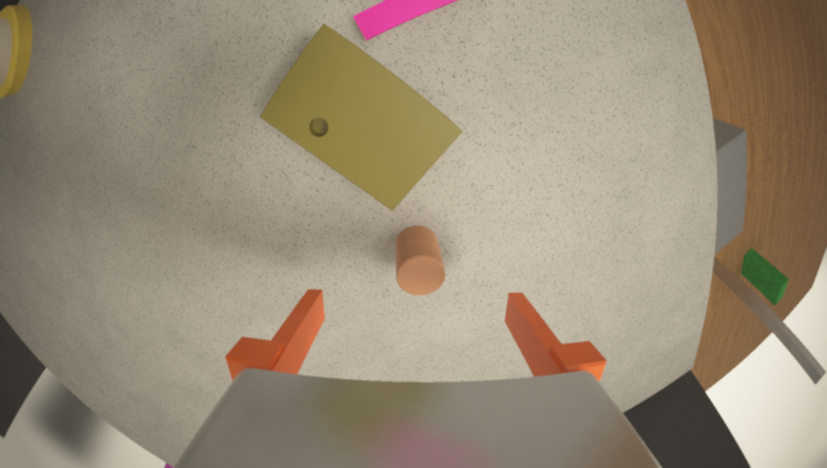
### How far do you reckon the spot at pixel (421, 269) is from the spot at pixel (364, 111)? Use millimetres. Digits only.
91

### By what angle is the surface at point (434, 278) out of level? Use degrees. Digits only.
0

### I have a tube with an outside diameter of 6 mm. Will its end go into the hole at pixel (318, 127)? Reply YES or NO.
YES

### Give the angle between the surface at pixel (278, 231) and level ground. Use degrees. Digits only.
0

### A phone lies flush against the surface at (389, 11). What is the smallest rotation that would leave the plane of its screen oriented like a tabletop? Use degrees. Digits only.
0

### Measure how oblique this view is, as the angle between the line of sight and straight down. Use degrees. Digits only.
29

